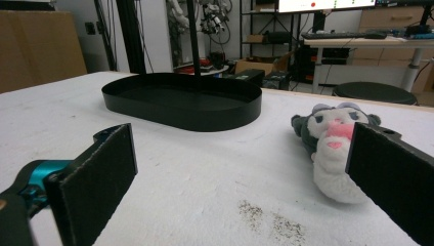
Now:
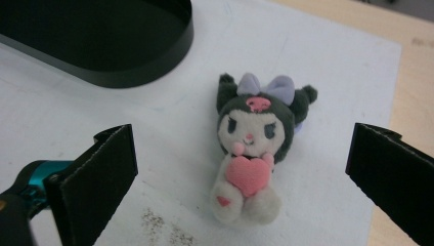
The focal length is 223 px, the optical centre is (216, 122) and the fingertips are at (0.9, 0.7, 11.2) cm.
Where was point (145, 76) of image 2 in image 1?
[227, 121]
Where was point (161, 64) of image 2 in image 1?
[242, 113]
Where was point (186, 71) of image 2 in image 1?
[259, 125]
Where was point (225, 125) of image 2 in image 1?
[313, 119]
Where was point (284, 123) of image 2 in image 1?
[363, 112]
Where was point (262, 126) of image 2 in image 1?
[346, 112]
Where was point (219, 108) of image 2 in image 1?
[298, 130]
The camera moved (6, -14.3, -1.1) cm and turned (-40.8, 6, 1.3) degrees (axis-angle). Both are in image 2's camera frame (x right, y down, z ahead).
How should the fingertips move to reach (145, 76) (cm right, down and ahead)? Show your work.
Same point in image 1: (227, 121)
Lens distortion: small
Corrected for the turn = (227, 121) rotated by (40.8, -6, -1.3) degrees = (200, -73)
Parallax in y = -73 - 76 = -149 px
Pixels from centre = -73 - 122 = -195 px
Depth = (focal length * move down - pixels from centre * move ahead) / parallax = (223 * (-14.3) - (-195) * (-1.1)) / (-149) = (-3188.9 - 214.5) / (-149) = -3403.4 / (-149) = 22.8 cm
Right of the camera = (x - centre x) * depth / focal length = (145 - 216) * 22.8 / 223 = -7.3 cm
Down from the camera = (y - centre y) * depth / focal length = (76 - 122) * 22.8 / 223 = -4.7 cm
From the fingertips = (right, down, depth) - fingertips = (-7.3, -4.7, 22.8) - (0.9, 0.7, 11.2) = (-8.2, -5.4, 11.6) cm
Is that point where the fingertips would close? no
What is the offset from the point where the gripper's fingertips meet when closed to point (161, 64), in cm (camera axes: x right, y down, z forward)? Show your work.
Same point in image 1: (242, 113)
Lens distortion: small
Corrected for the turn = (242, 113) rotated by (40.8, -6, -1.3) degrees = (220, -87)
Parallax in y = -87 - 64 = -151 px
Pixels from centre = -87 - 122 = -209 px
Depth = (focal length * move down - pixels from centre * move ahead) / parallax = (223 * (-14.3) - (-209) * (-1.1)) / (-151) = (-3188.9 - 229.9) / (-151) = -3418.8 / (-151) = 22.6 cm
Right of the camera = (x - centre x) * depth / focal length = (161 - 216) * 22.6 / 223 = -5.6 cm
Down from the camera = (y - centre y) * depth / focal length = (64 - 122) * 22.6 / 223 = -5.9 cm
From the fingertips = (right, down, depth) - fingertips = (-5.6, -5.9, 22.6) - (0.9, 0.7, 11.2) = (-6.5, -6.6, 11.4) cm
Is that point where the fingertips would close? no
